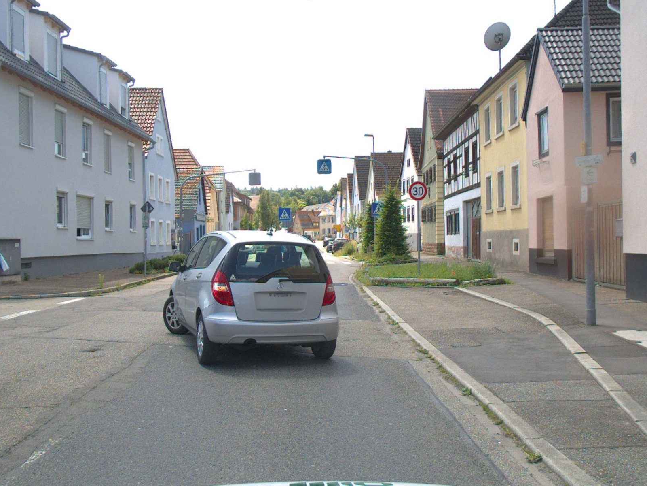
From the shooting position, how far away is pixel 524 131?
2349 centimetres

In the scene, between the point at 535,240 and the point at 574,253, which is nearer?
the point at 574,253

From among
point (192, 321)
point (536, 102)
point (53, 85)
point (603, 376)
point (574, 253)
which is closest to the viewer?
point (603, 376)

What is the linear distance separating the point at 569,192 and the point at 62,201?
59.5 feet

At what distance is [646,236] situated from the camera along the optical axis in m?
12.5

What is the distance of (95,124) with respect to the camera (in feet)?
91.9

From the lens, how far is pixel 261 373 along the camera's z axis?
749cm

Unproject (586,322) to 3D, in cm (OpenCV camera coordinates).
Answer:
(415, 120, 1040)

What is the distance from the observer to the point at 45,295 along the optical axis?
17349 millimetres

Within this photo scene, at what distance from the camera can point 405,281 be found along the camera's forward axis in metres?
20.3

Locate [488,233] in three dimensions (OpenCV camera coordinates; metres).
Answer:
(7.30, -0.42, 29.12)

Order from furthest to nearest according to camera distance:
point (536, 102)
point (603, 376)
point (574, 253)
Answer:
point (536, 102), point (574, 253), point (603, 376)

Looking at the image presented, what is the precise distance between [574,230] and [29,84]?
1811 centimetres

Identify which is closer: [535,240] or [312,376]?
[312,376]

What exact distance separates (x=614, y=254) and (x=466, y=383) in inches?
407

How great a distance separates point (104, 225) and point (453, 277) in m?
16.9

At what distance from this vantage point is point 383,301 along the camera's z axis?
15.6 meters

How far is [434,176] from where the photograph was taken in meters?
46.0

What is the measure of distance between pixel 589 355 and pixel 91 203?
23.9m

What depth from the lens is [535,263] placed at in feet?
71.9

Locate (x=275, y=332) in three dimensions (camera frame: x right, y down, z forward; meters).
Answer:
(-0.56, 1.00, 7.63)

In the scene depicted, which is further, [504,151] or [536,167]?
[504,151]

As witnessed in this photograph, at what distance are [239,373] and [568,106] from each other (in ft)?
48.0
